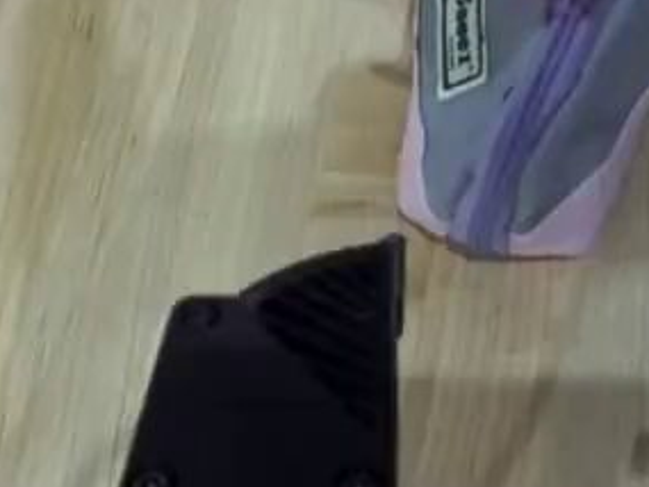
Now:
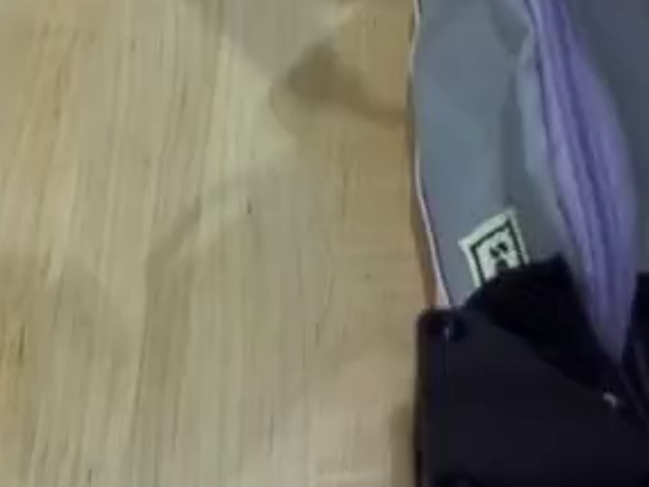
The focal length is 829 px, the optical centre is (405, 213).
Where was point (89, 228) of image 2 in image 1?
out of view
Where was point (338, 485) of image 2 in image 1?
[337, 179]
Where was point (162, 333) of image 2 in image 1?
[209, 34]
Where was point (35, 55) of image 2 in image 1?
out of view
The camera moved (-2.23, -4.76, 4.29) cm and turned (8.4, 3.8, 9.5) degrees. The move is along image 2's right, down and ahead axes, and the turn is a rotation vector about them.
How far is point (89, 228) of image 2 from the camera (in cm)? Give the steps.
Same point in image 1: out of view, so can't triangulate
Estimated depth ≈ 29.5 cm
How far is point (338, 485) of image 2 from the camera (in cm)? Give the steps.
Same point in image 1: (337, 179)
Lens distortion: small
Corrected for the turn = (337, 179) rotated by (-8.4, -3.8, -9.5) degrees = (286, 317)
Disparity in y = 317 − 485 = -168 px
Pixels from centre = 317 − 213 = 104 px
Depth = (focal length × move down − pixels from centre × move ahead) ÷ disparity = (829 × (-4.76) − 104 × 4.29) ÷ (-168) = (-3946.04 − 446.16) ÷ (-168) = -4392.2 ÷ (-168) = 26.1 cm
